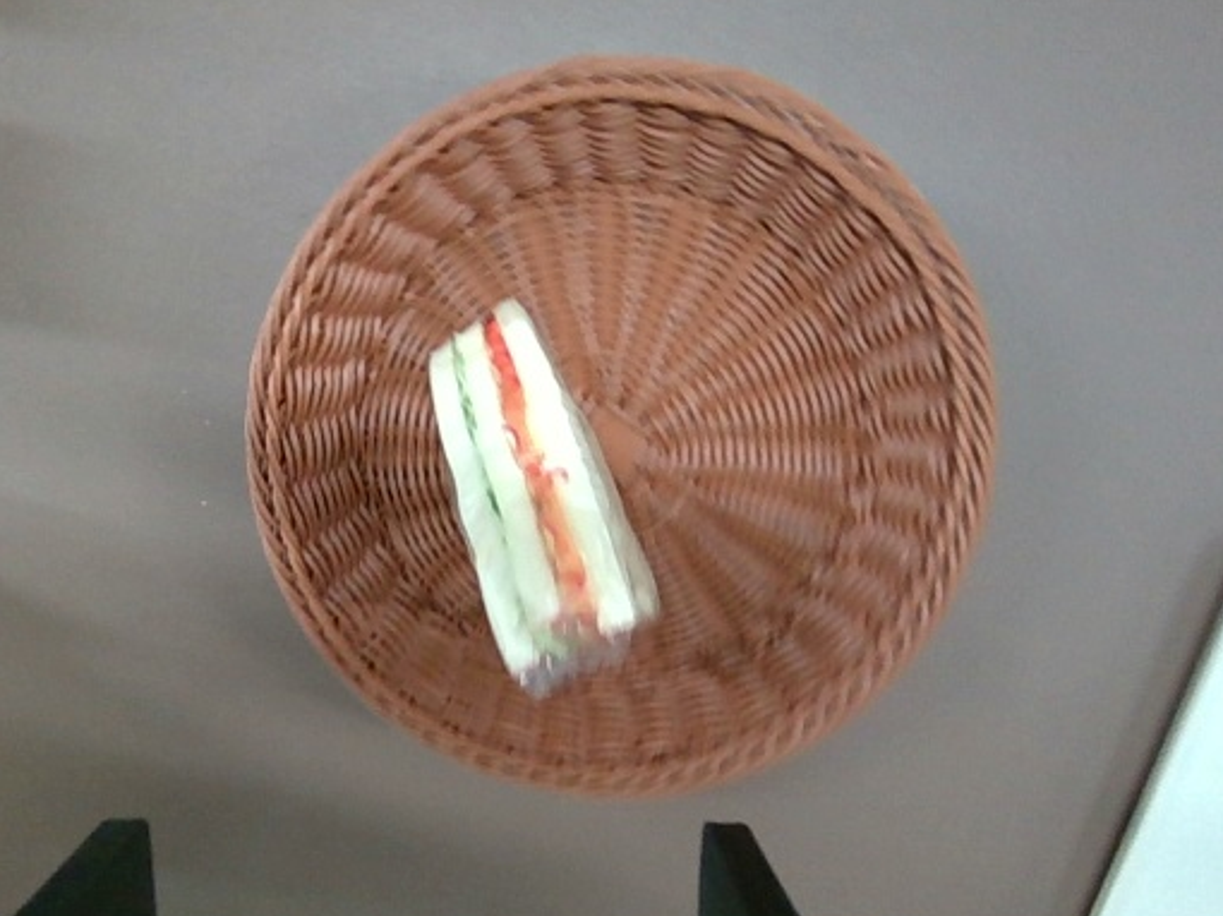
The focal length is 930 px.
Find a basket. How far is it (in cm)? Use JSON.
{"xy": [782, 308], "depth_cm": 38.4}
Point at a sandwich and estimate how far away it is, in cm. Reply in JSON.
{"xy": [535, 495], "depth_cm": 32.7}
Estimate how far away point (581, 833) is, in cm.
46.8
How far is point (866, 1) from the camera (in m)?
0.369
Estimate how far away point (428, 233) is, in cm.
38.0
